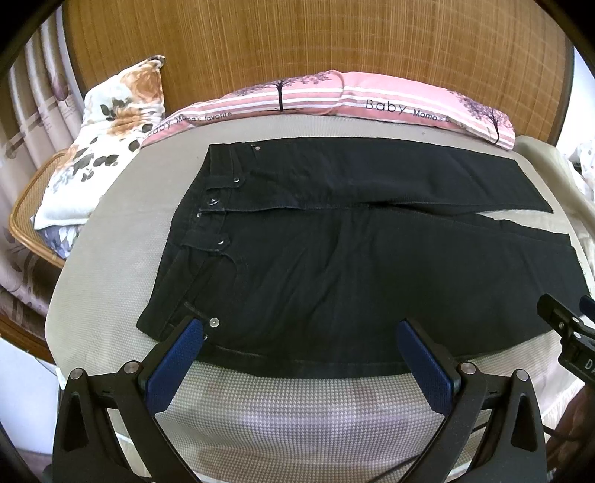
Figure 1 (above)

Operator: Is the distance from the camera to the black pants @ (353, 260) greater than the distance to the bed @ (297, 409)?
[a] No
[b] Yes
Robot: b
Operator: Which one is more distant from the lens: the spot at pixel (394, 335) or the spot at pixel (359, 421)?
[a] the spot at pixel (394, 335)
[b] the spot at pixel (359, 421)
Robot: a
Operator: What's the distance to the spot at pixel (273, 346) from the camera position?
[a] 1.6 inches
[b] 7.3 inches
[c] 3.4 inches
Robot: b
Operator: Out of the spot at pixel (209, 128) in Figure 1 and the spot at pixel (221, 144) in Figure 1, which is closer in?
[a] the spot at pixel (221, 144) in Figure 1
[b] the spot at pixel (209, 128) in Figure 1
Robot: a
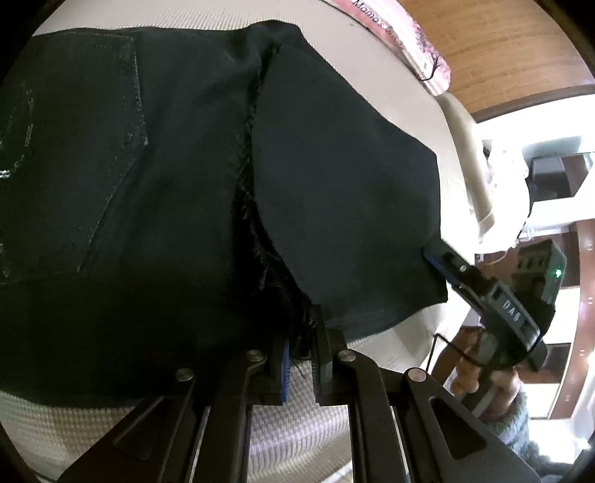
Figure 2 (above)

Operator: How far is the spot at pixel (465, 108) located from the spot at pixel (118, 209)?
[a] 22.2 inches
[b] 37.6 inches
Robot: b
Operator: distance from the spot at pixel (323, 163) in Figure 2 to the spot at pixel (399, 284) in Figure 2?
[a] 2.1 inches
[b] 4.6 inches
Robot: b
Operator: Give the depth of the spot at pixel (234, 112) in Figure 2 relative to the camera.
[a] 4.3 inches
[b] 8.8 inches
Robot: a
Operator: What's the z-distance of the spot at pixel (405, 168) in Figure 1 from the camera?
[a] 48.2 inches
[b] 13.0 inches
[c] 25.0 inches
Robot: b
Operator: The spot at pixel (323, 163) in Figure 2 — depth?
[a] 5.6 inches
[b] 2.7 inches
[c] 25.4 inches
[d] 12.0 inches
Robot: a
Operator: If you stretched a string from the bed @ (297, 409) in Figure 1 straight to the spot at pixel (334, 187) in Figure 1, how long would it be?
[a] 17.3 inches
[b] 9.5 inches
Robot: b
